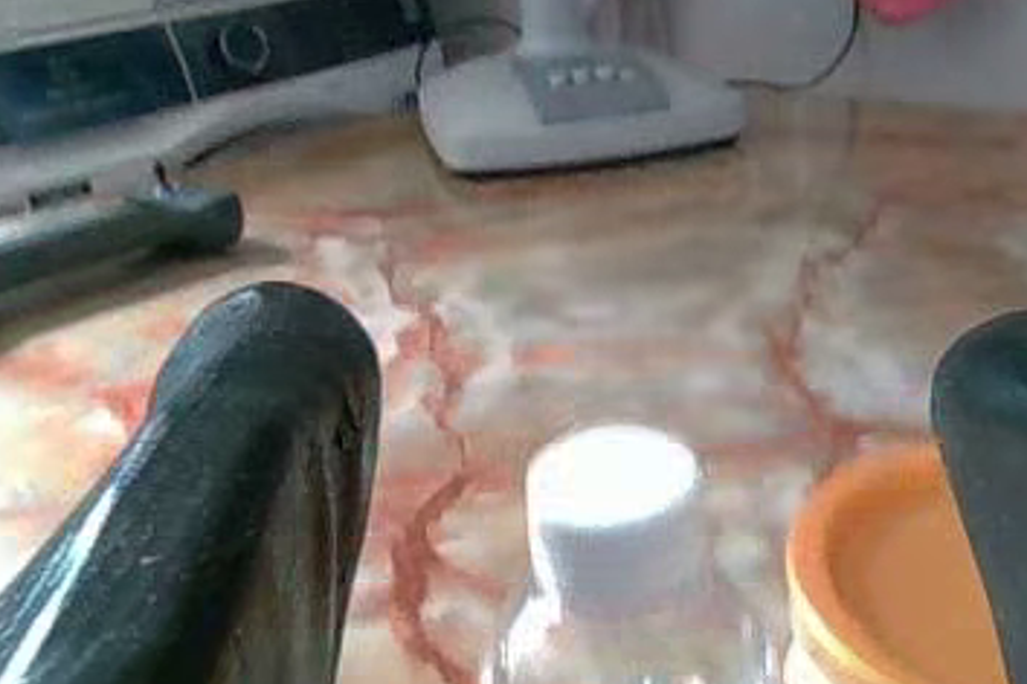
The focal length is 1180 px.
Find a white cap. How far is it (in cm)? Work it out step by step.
Location: (616, 534)
Opposite edges: (609, 426), (623, 611)
Apparent size = √((623 - 609)² + (611 - 426)²) = 186 px
Physical size ≈ 3.2 cm
Distance from the camera = focal length · physical size / apparent size = 1180 · 3.2 / 186 = 20.3 cm
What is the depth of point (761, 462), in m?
0.455
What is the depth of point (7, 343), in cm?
62.6
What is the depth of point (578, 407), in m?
0.507
